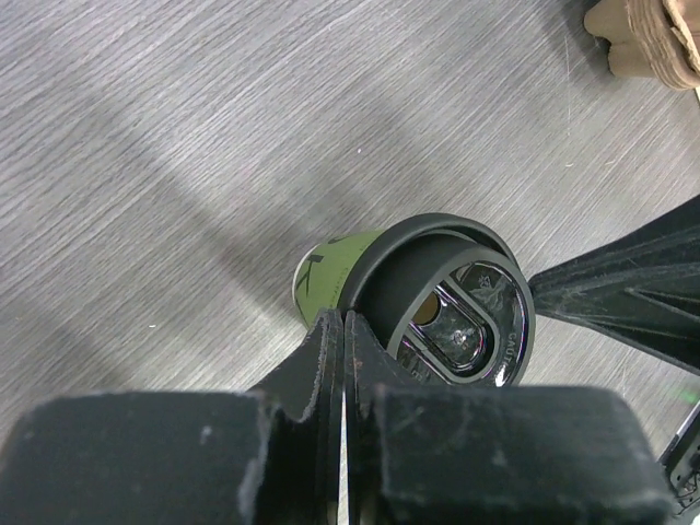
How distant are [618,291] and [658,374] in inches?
13.40

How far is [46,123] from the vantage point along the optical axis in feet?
0.65

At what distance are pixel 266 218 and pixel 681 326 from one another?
201 mm

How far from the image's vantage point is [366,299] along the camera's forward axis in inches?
5.70

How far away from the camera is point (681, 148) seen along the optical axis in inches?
15.44

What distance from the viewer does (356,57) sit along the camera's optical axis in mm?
255

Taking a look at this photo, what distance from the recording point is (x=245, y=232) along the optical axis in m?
0.24

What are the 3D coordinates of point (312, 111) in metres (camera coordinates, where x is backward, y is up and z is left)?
(-0.248, 0.089, 0.022)

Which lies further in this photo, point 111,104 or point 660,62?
point 660,62

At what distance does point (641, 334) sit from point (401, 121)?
17.7 centimetres

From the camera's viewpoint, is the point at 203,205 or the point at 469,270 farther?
the point at 203,205

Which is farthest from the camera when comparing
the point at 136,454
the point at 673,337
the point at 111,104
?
the point at 111,104

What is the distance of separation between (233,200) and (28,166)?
94 millimetres

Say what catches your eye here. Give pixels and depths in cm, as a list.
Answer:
- black lid (450,302): 15.0 cm

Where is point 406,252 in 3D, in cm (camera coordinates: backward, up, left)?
(-14.9, 0.4, -1.9)

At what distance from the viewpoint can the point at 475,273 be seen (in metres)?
0.15

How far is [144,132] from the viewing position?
0.21 m

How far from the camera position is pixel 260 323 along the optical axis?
24.9 cm
